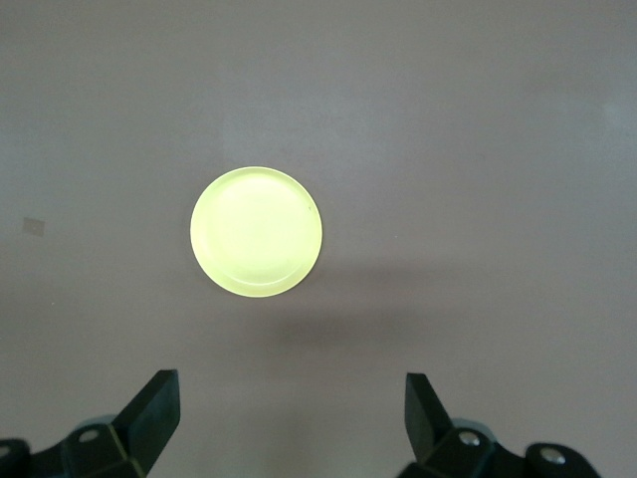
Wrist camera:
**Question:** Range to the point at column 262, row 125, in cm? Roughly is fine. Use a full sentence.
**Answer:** Seen from the camera, the point at column 262, row 125 lies at a depth of 54 cm.

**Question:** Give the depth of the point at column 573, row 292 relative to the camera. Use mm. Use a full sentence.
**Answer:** From where the picture was taken, the point at column 573, row 292 is about 576 mm away.

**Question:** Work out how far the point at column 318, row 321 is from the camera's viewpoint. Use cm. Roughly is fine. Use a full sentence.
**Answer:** The z-distance from the camera to the point at column 318, row 321 is 58 cm.

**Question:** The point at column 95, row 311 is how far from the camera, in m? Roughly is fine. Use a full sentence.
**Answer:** The point at column 95, row 311 appears at a camera distance of 0.57 m.

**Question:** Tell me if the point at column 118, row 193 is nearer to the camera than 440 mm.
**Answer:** No

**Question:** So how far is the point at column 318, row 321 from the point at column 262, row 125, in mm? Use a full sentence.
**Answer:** From the point at column 318, row 321 to the point at column 262, row 125 it is 296 mm.

